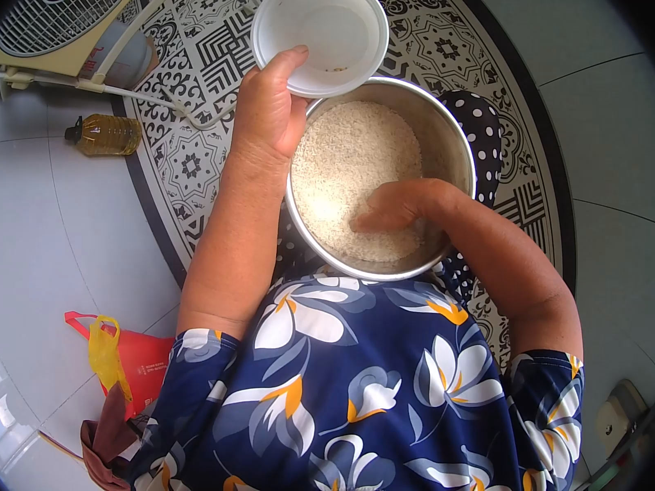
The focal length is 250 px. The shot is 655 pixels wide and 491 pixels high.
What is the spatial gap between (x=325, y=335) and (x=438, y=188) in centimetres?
18.9

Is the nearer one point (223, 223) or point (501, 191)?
point (223, 223)

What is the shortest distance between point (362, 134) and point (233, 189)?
20.2cm

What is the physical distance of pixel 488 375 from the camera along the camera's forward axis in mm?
167

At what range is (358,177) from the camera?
1.157ft

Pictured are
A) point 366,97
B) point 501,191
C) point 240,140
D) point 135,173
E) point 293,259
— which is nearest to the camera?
point 240,140

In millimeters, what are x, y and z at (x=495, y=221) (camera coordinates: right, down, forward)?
(174, -25, 218)

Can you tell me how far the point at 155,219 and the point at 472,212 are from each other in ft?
3.398

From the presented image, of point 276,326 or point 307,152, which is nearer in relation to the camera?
point 276,326

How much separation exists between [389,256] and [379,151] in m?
0.151

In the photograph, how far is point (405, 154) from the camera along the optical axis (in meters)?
0.359

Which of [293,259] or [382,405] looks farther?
[293,259]

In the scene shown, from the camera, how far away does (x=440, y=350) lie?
0.203 m

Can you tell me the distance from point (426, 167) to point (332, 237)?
0.212 m

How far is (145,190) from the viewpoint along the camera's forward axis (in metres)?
0.802

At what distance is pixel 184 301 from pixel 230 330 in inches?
2.33

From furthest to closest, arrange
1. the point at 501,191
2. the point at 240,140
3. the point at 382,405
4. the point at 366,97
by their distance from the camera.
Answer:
the point at 501,191, the point at 366,97, the point at 240,140, the point at 382,405

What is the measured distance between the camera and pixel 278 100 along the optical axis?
6.90 inches

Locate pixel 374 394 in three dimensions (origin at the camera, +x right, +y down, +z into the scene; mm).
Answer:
(41, 122, 179)

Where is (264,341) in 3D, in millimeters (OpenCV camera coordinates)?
(-53, 82, 201)

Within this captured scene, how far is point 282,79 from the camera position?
0.169 metres

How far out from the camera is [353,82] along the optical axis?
0.552 ft

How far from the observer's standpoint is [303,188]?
1.071 feet
